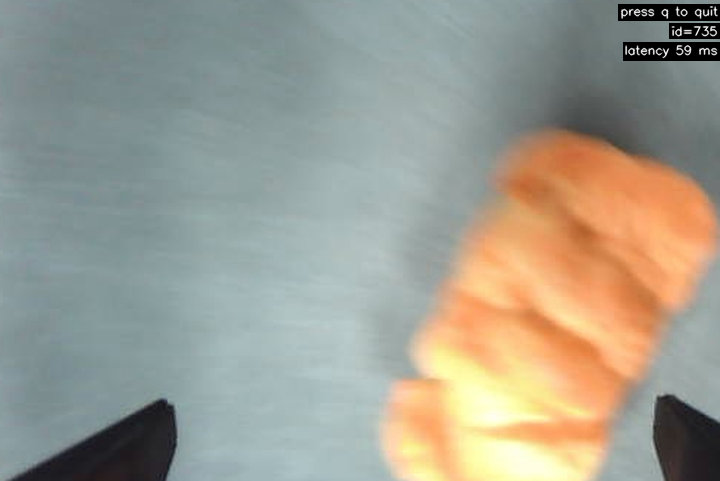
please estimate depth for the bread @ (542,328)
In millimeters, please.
165 millimeters
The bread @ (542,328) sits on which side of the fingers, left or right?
right
